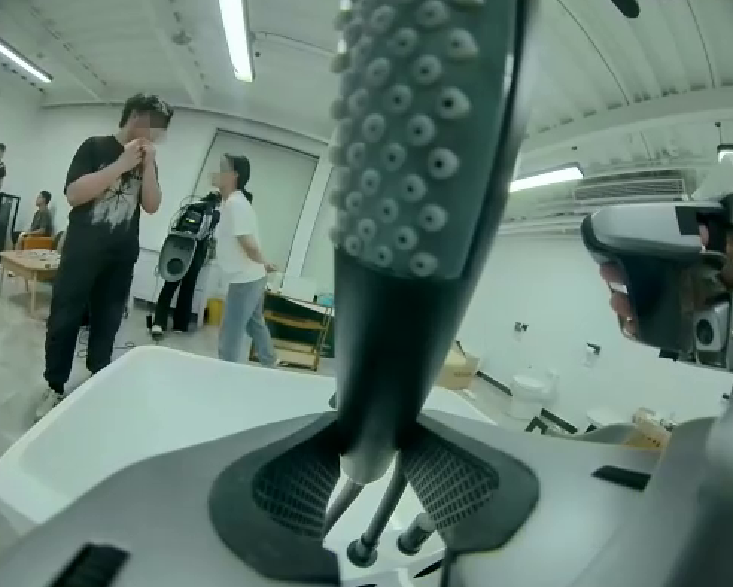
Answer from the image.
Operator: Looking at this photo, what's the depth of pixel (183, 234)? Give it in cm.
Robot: 174.4 centimetres
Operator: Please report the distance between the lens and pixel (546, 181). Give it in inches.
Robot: 71.4 inches
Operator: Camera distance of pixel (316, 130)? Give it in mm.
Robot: 2586 millimetres
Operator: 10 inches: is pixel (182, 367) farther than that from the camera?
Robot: yes
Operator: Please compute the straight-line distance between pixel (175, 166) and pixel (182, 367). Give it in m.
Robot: 3.103 metres
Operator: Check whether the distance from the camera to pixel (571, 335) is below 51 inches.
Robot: no
